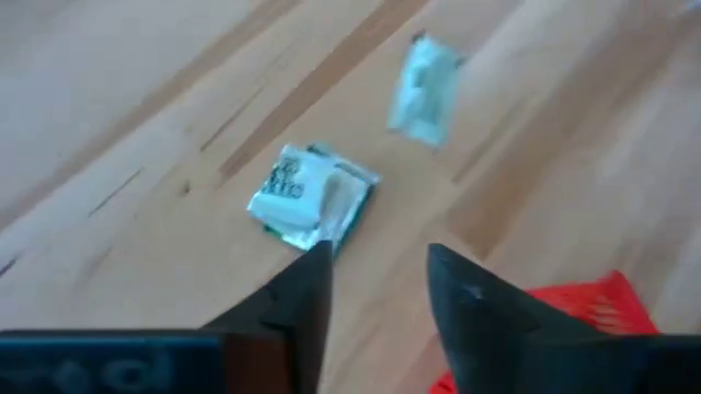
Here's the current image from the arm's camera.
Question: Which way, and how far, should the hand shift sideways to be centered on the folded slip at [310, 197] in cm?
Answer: 3.1 cm to the left.

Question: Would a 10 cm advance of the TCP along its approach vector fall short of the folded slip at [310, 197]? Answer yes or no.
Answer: No.

